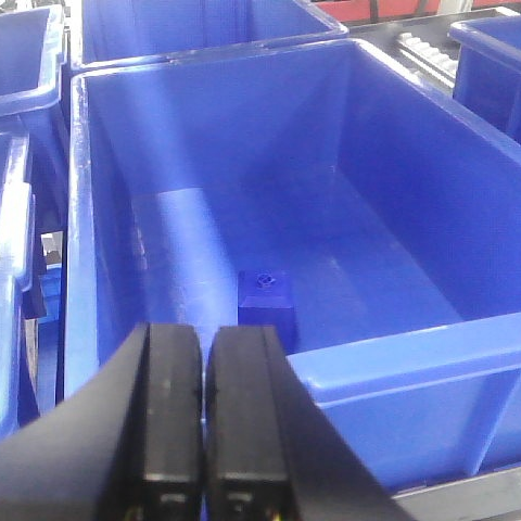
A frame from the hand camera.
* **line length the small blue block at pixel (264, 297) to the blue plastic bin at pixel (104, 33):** 77 cm
